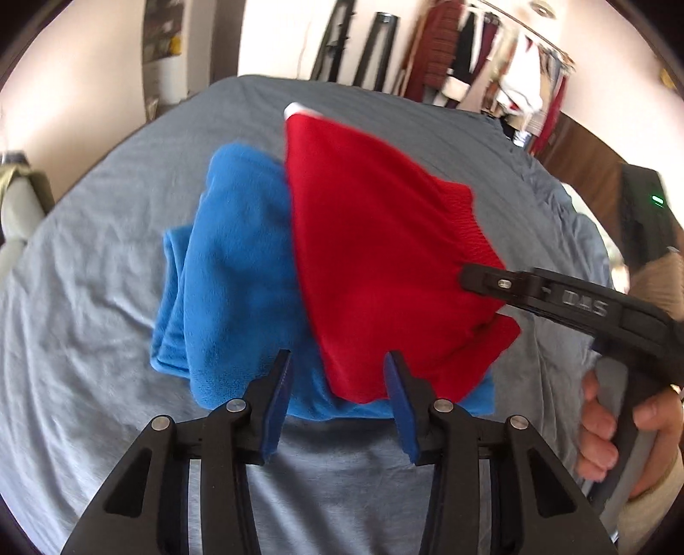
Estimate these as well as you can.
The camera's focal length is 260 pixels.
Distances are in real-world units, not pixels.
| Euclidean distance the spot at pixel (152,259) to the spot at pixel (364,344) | 0.307 m. |
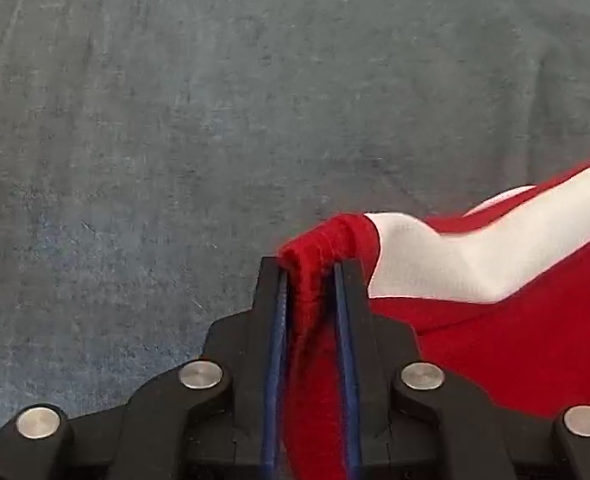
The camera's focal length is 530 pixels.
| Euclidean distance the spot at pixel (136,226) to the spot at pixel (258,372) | 0.105 m. |
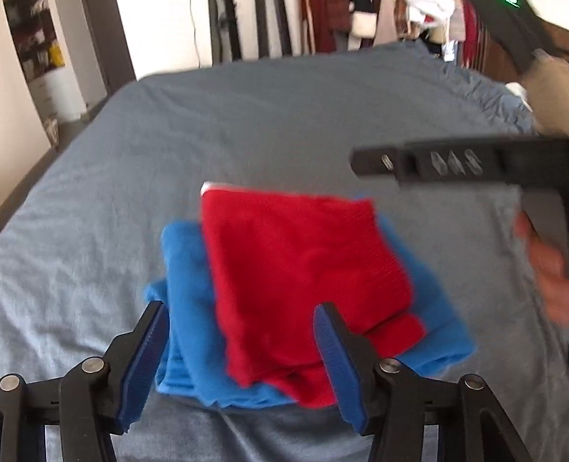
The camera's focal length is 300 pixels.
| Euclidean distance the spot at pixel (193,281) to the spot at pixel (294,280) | 0.069 m. |
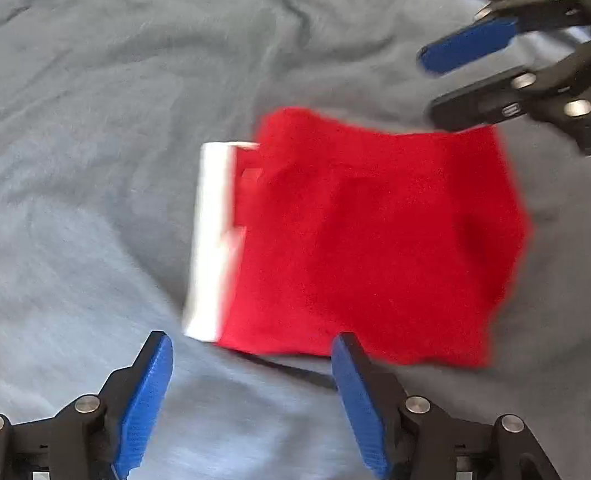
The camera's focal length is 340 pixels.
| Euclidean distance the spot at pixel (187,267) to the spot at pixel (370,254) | 0.116 m. |
